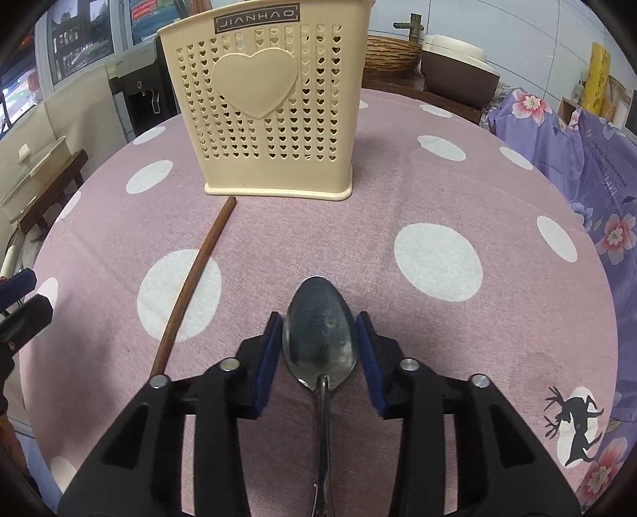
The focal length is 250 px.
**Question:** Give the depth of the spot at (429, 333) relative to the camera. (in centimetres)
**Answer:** I'd say 12.5 centimetres.

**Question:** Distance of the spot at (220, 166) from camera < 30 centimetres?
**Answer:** Yes.

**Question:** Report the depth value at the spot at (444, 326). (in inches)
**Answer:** It's about 5.0 inches away.

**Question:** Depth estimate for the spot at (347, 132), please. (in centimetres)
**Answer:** It's about 15.0 centimetres away.

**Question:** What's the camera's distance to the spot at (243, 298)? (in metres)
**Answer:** Depth: 0.139 metres.

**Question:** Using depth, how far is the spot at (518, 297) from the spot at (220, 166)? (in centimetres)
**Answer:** roughly 25.6 centimetres

